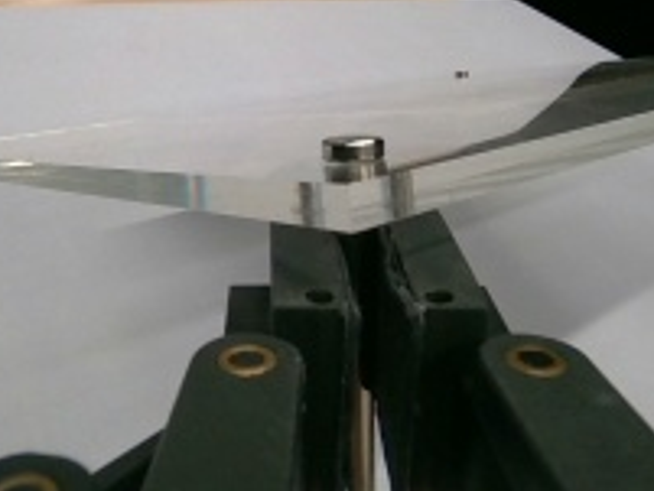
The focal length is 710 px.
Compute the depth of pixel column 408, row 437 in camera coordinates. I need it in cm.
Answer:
~8.0 cm
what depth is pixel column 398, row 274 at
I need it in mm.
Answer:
~88 mm
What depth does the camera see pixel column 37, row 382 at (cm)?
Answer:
~19.8 cm
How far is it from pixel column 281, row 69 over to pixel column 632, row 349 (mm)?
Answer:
~235 mm
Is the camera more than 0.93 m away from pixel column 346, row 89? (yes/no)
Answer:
No
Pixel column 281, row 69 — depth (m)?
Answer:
~0.404 m
